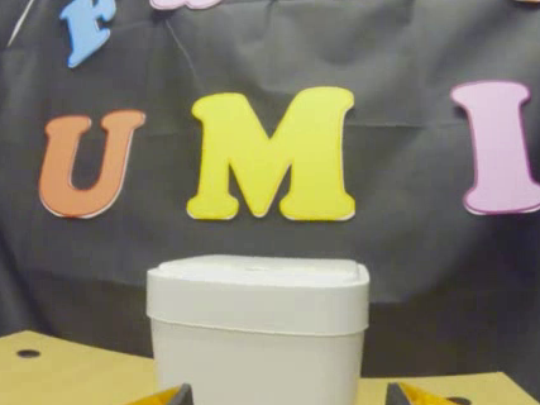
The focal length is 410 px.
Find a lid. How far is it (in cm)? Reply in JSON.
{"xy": [257, 289], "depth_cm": 32.1}
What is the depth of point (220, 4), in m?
0.885
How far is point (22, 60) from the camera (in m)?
0.948
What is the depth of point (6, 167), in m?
0.904
